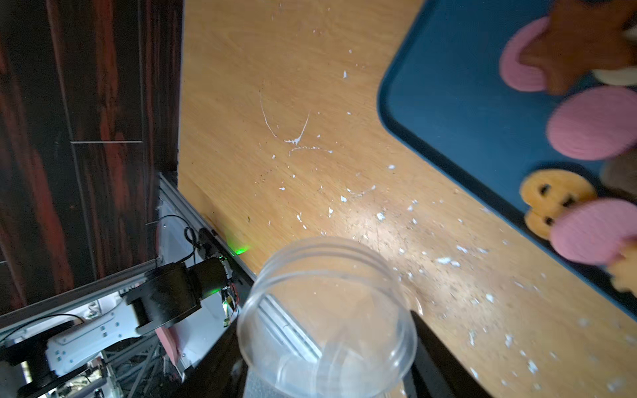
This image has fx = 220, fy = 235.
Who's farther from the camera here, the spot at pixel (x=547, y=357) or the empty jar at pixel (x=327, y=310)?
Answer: The spot at pixel (x=547, y=357).
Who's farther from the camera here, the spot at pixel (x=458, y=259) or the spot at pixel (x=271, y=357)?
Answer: The spot at pixel (x=458, y=259).
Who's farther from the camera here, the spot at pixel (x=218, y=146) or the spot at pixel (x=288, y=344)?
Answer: The spot at pixel (x=218, y=146).
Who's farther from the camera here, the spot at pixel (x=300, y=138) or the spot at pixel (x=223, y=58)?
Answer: The spot at pixel (x=223, y=58).
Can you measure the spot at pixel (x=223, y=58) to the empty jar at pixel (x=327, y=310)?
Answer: About 15.7 inches, straight-line.
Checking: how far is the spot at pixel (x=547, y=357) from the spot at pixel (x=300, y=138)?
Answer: Straight line: 12.3 inches.
